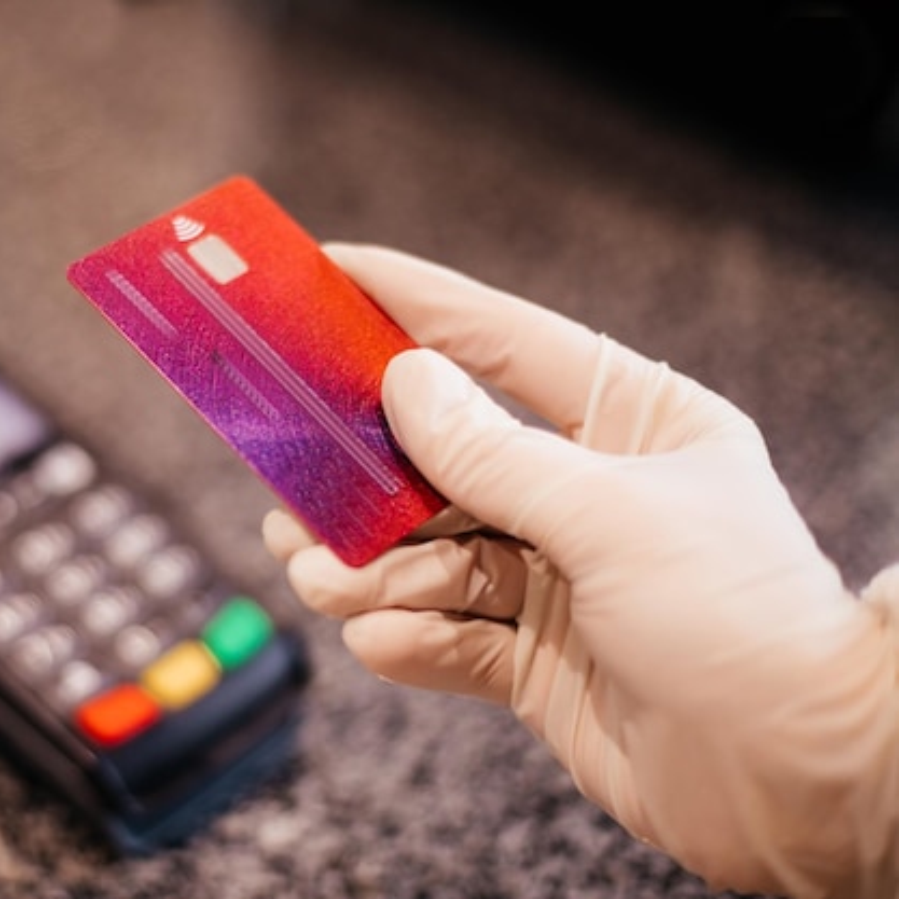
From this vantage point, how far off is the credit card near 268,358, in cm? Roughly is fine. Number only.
44
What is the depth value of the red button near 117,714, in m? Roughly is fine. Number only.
0.46
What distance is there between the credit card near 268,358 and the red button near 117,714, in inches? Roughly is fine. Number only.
4
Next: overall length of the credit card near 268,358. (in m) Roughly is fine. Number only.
0.09
